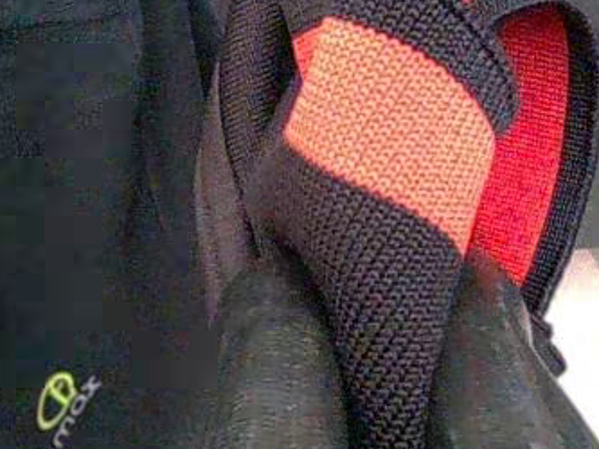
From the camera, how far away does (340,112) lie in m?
0.068

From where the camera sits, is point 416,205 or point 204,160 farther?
point 204,160

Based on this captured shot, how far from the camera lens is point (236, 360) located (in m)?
0.062

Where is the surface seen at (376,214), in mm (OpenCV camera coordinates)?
(7, -1, 66)

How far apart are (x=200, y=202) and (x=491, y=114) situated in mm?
52

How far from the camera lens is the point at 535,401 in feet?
0.198

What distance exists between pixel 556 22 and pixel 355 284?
49 mm

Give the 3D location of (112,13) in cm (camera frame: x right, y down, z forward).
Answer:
(-4.8, -5.4, 19.0)

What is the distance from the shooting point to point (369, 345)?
6.5cm

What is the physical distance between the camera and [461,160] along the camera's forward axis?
0.069 m

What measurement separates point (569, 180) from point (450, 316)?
0.041 m

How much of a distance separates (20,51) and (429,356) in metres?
0.143

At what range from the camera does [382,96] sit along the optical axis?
0.068 m

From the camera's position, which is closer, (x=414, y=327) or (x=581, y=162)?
(x=414, y=327)

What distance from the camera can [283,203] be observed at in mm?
72

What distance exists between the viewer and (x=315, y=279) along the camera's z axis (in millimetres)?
70

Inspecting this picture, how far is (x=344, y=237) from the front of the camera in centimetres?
6.7

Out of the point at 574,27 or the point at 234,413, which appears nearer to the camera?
the point at 234,413

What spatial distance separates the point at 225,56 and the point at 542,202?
2.00 inches

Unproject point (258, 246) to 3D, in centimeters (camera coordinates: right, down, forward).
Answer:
(-0.5, 0.3, 8.4)
